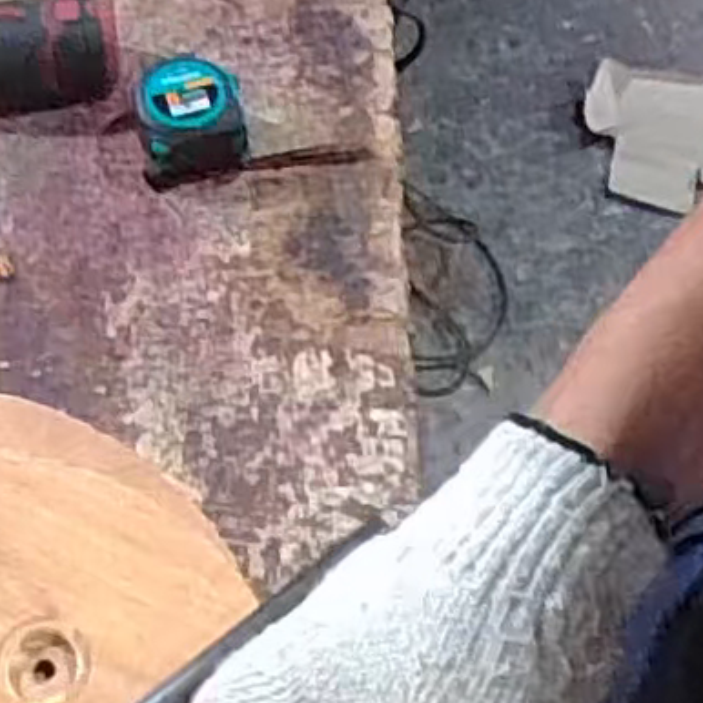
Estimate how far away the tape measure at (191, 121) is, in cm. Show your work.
Endpoints: (186, 55), (186, 183)
True size ≈ 7.4 cm
Apparent size = 183 - 55 = 128 px
Focal length ≈ 1220 px
Distance = focal length × true size / apparent size = 1220 × 7.4 / 128 = 70.5 cm
